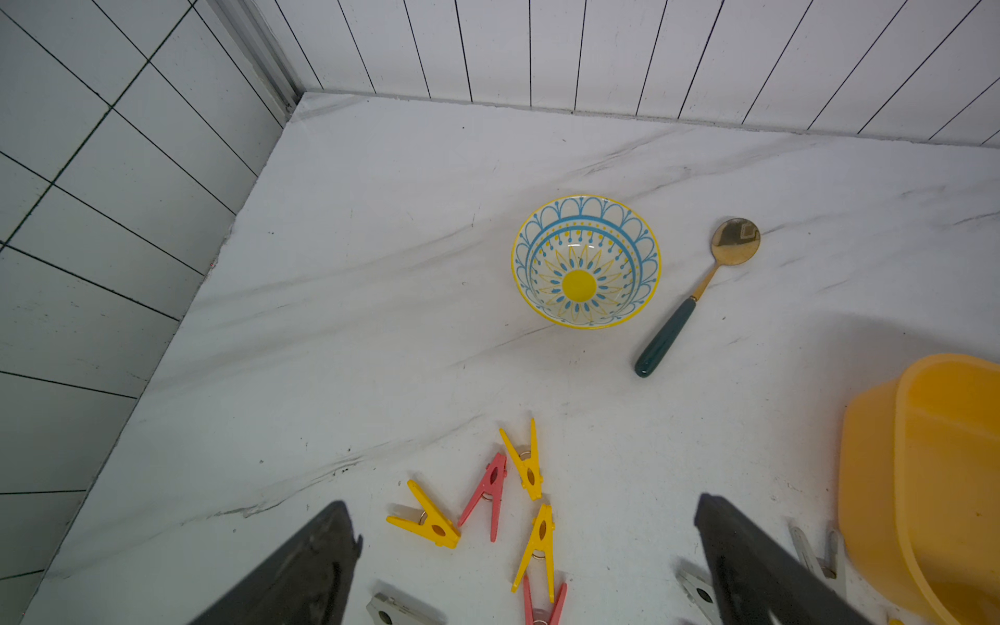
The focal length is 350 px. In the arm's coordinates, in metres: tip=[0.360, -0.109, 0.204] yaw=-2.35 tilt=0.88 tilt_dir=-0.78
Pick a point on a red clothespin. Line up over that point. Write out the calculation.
Red clothespin: at (491, 487)
Going straight down, the gripper lands at: (513, 490)
Offset right in the picture ≈ -0.016 m
Offset up in the picture ≈ 0.002 m
Picture right, in the arm's axes = (cos(yaw), sin(yaw)) = (cos(-2.35), sin(-2.35)) = (-0.703, -0.711)
Picture up, in the arm's axes = (-sin(yaw), cos(yaw)) = (0.711, -0.703)
Move = offset right * picture right + offset up * picture up = -0.016 * (-0.703, -0.711) + 0.002 * (0.711, -0.703) = (0.013, 0.010) m
New position = tip + move = (0.360, -0.109) + (0.013, 0.010) = (0.373, -0.099) m
Distance to move = sqrt(0.013^2 + 0.010^2) = 0.016 m
Lined up to begin with (within 0.02 m)? 0.016 < 0.02, so yes
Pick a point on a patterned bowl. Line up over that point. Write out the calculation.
Patterned bowl: at (585, 257)
Going straight down, the gripper lands at: (513, 490)
Offset right in the picture ≈ 0.068 m
Offset up in the picture ≈ 0.187 m
Picture right, in the arm's axes = (cos(yaw), sin(yaw)) = (cos(-2.35), sin(-2.35)) = (-0.703, -0.711)
Picture up, in the arm's axes = (-sin(yaw), cos(yaw)) = (0.711, -0.703)
Move = offset right * picture right + offset up * picture up = 0.068 * (-0.703, -0.711) + 0.187 * (0.711, -0.703) = (0.085, -0.180) m
New position = tip + move = (0.360, -0.109) + (0.085, -0.180) = (0.445, -0.289) m
Distance to move = sqrt(0.085^2 + (-0.180)^2) = 0.199 m
Lined up to begin with (within 0.02 m)? 0.199 >= 0.02, so no
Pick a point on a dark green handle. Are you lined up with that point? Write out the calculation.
Dark green handle: at (668, 333)
Going straight down, the gripper lands at: (513, 490)
Offset right in the picture ≈ 0.132 m
Offset up in the picture ≈ 0.114 m
Picture right, in the arm's axes = (cos(yaw), sin(yaw)) = (cos(-2.35), sin(-2.35)) = (-0.703, -0.711)
Picture up, in the arm's axes = (-sin(yaw), cos(yaw)) = (0.711, -0.703)
Move = offset right * picture right + offset up * picture up = 0.132 * (-0.703, -0.711) + 0.114 * (0.711, -0.703) = (-0.012, -0.174) m
New position = tip + move = (0.360, -0.109) + (-0.012, -0.174) = (0.348, -0.283) m
Distance to move = sqrt((-0.012)^2 + (-0.174)^2) = 0.174 m
Lined up (within 0.02 m)? 0.174 >= 0.02, so no
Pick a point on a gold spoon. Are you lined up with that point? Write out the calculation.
Gold spoon: at (737, 235)
Going straight down, the gripper lands at: (513, 490)
Offset right in the picture ≈ 0.210 m
Offset up in the picture ≈ 0.202 m
Picture right, in the arm's axes = (cos(yaw), sin(yaw)) = (cos(-2.35), sin(-2.35)) = (-0.703, -0.711)
Picture up, in the arm's axes = (-sin(yaw), cos(yaw)) = (0.711, -0.703)
Move = offset right * picture right + offset up * picture up = 0.210 * (-0.703, -0.711) + 0.202 * (0.711, -0.703) = (-0.004, -0.291) m
New position = tip + move = (0.360, -0.109) + (-0.004, -0.291) = (0.356, -0.400) m
Distance to move = sqrt((-0.004)^2 + (-0.291)^2) = 0.291 m
Lined up (within 0.02 m)? 0.291 >= 0.02, so no
